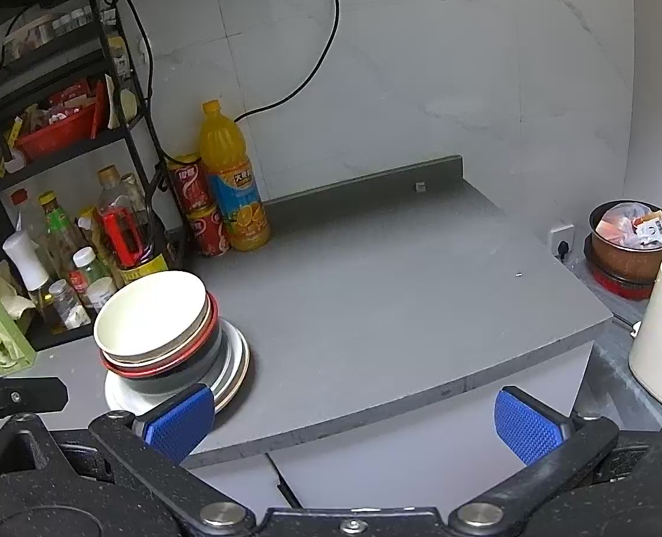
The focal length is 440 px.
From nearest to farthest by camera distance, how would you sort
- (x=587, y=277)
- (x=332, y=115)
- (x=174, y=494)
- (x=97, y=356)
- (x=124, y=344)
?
(x=174, y=494) < (x=124, y=344) < (x=97, y=356) < (x=332, y=115) < (x=587, y=277)

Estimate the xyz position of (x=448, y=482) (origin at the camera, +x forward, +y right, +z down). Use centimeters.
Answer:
(60.3, 18.1, 33.4)

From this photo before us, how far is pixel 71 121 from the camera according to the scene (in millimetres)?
542

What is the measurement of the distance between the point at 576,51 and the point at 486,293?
26.28 inches

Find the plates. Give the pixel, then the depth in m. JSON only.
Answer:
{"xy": [233, 365], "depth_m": 0.500}

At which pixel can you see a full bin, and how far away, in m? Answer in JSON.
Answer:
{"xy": [631, 242], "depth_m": 0.782}

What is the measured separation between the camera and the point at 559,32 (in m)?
0.759

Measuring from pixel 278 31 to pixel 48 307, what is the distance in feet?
2.079

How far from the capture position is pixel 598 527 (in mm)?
45

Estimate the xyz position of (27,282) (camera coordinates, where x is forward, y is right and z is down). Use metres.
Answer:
(0.624, -0.530, 0.020)

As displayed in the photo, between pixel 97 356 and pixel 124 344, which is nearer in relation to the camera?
pixel 124 344

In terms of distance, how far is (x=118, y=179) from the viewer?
60.6 centimetres

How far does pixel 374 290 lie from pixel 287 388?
0.672 ft

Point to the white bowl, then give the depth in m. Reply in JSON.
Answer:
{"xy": [150, 315], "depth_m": 0.510}

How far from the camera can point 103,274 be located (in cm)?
67.7

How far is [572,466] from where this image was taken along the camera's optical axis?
0.209ft

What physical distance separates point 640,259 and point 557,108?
0.390 m

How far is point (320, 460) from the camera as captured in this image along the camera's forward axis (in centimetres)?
50.6

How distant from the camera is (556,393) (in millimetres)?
553

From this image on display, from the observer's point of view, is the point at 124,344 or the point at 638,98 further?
the point at 638,98
